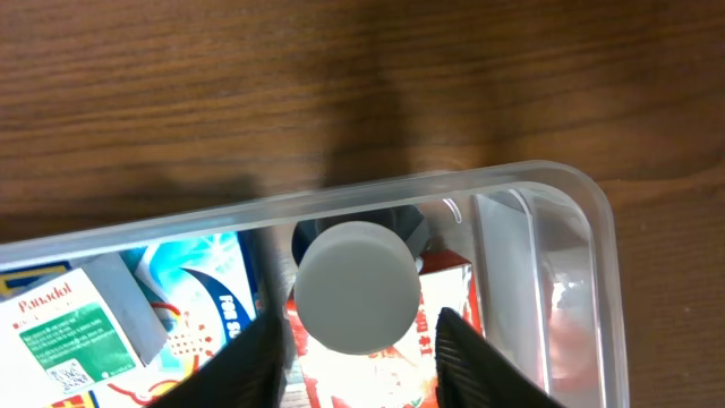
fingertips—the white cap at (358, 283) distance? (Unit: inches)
0.7

